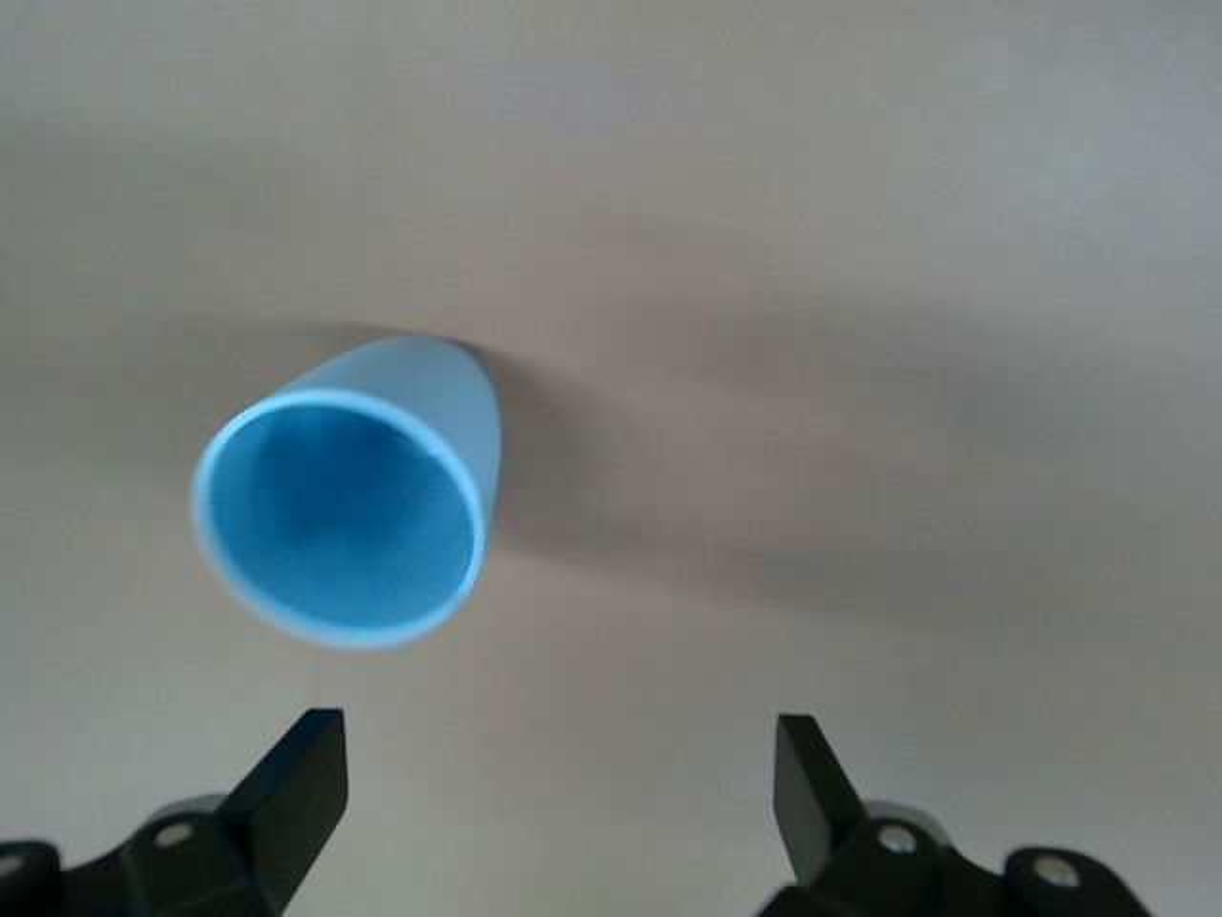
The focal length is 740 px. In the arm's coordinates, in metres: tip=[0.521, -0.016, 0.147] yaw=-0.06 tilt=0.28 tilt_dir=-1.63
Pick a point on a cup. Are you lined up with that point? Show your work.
Cup: pixel (354, 501)
Spot straight below the gripper: (584, 463)
Error right in the picture ≈ -0.085 m
Error up in the picture ≈ 0.000 m
Picture right, in the arm's axes = (cos(yaw), sin(yaw)) = (cos(-0.06), sin(-0.06)) = (0.998, -0.060)
Picture up, in the arm's axes = (-sin(yaw), cos(yaw)) = (0.060, 0.998)
Move = error right × picture right + error up × picture up = -0.085 × (0.998, -0.060) + 0.000 × (0.060, 0.998) = (-0.085, 0.005) m
Target = tip + move = (0.521, -0.016) + (-0.085, 0.005) = (0.436, -0.011) m
Length of the move = √((-0.085)² + 0.005²) = 0.085 m
Lined up (within 0.02 m)? 0.085 ≥ 0.02, so no
